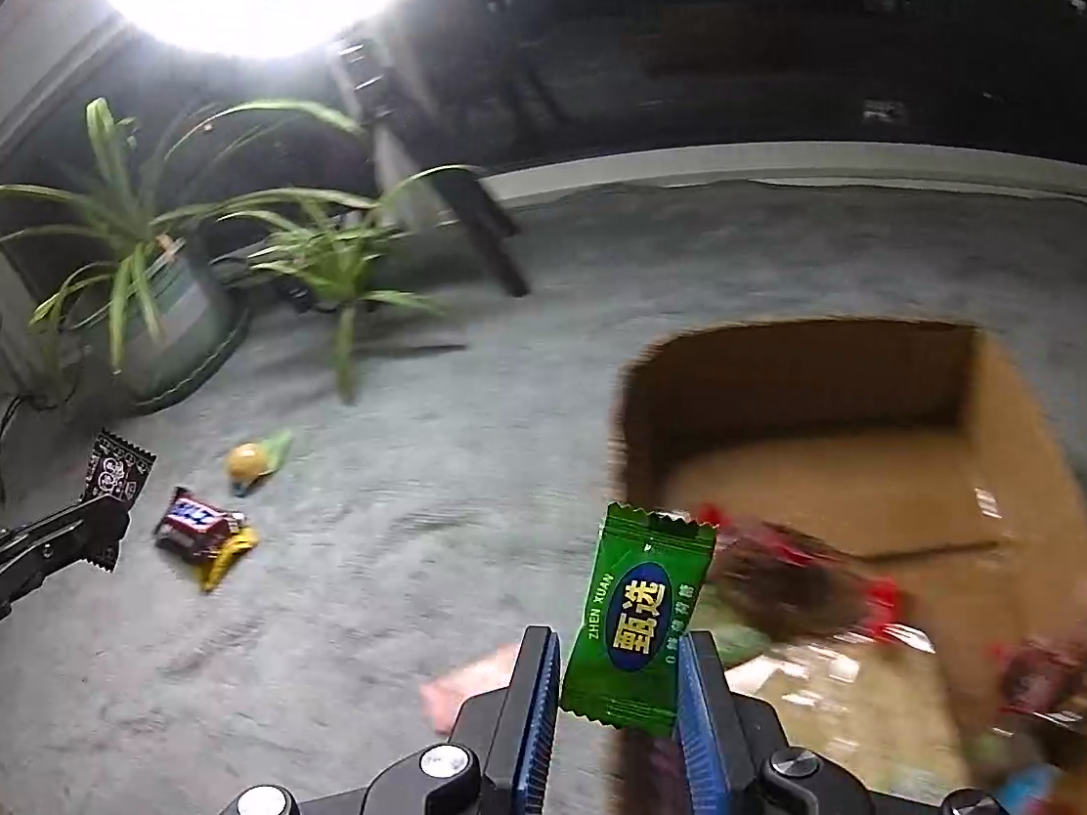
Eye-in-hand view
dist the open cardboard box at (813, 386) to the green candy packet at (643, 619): 0.184 m
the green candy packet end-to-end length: 0.048 m
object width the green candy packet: 0.022 m
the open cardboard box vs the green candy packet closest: the green candy packet
